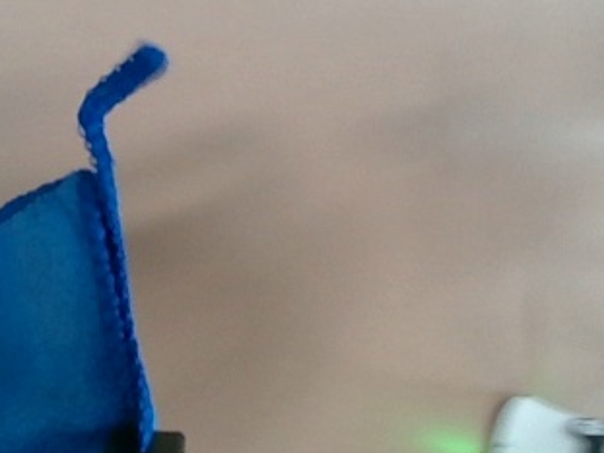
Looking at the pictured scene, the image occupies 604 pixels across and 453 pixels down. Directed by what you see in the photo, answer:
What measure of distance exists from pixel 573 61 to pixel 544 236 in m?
0.296

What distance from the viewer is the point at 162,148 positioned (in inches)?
22.86

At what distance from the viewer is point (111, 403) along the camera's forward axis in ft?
0.517

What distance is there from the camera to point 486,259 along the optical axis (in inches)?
42.40

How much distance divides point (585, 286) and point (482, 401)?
42.6 cm

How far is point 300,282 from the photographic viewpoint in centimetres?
73.8

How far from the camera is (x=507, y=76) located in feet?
3.598

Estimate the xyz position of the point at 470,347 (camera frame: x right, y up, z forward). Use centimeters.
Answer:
(22.3, -16.2, 105.5)

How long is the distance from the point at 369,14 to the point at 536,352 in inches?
26.88

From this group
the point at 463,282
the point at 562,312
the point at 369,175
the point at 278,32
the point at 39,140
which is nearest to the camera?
the point at 39,140

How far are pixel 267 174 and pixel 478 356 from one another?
20.83 inches

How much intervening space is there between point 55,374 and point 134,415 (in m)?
0.024

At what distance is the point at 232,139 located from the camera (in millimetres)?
646

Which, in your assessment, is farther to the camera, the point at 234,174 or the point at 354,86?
the point at 354,86

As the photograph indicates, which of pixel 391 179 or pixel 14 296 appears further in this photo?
pixel 391 179

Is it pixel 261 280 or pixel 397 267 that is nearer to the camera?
pixel 261 280

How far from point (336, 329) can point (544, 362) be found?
2.005ft

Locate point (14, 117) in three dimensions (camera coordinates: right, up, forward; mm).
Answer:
(-189, 72, 473)

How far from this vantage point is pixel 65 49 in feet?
1.645

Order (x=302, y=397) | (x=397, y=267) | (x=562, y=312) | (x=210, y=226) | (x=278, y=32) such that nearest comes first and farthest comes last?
1. (x=210, y=226)
2. (x=278, y=32)
3. (x=302, y=397)
4. (x=397, y=267)
5. (x=562, y=312)

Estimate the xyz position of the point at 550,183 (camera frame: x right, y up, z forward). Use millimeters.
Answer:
(386, 68, 1253)

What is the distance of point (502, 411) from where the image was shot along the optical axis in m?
1.154

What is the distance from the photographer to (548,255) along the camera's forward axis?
126.5cm
